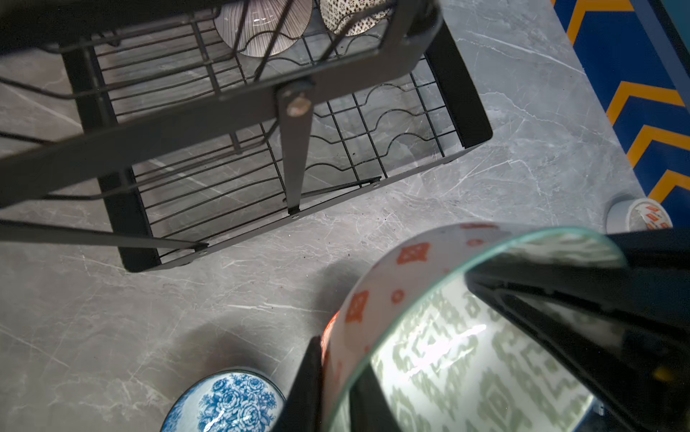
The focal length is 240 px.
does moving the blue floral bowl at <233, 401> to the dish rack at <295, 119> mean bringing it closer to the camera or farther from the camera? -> closer
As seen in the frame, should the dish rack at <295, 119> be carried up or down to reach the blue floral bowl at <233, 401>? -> down
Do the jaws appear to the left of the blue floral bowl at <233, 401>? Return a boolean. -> false
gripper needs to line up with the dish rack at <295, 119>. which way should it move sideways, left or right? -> left
